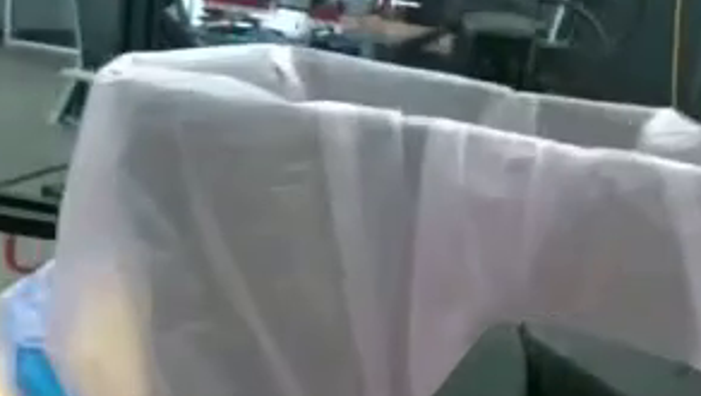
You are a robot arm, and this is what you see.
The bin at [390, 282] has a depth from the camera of 0.207 m.
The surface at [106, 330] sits 0.224 m from the camera.
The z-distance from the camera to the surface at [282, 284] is 0.214 m.
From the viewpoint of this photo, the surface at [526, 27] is 0.516 m away.
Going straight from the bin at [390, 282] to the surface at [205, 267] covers 0.051 m.
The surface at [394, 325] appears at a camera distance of 0.209 m.
